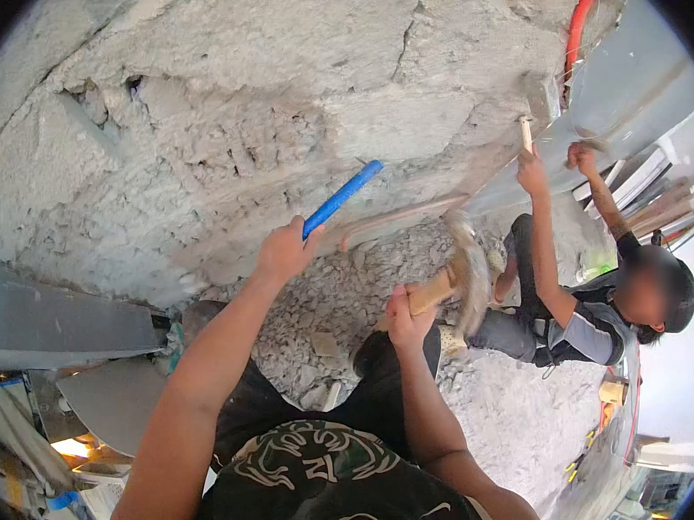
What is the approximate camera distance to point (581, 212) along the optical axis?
157.8 centimetres

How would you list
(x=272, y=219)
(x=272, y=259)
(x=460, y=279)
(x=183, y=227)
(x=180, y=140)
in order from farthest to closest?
(x=272, y=219)
(x=183, y=227)
(x=272, y=259)
(x=180, y=140)
(x=460, y=279)

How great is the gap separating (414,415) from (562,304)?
1.657 ft

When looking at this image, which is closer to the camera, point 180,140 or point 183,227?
point 180,140

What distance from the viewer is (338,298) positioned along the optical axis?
107.9 cm

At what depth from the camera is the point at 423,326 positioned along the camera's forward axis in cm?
39.1

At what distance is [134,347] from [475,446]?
167.8cm

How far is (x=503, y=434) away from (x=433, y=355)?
1.157 meters

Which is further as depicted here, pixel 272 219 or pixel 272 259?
pixel 272 219

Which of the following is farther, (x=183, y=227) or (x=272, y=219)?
(x=272, y=219)

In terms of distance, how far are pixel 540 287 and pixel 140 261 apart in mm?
1111

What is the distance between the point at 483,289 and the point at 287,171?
44.4 centimetres

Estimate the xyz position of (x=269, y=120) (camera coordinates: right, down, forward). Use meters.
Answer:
(-0.121, -0.221, 0.367)

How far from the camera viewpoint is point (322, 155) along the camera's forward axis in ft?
1.684

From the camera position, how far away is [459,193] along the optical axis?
1.009 metres

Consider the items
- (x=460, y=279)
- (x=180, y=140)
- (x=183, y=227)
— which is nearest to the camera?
(x=460, y=279)

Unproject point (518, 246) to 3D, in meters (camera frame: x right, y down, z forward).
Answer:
(0.738, -0.067, 0.977)

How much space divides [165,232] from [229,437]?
0.477m

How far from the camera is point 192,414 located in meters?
0.236

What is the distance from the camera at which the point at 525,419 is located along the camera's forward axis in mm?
1109

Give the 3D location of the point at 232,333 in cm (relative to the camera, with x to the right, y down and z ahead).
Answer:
(-16.3, 10.3, 34.4)

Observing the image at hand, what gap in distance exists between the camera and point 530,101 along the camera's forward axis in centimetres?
34.7

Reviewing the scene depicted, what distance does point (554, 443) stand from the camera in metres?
1.068
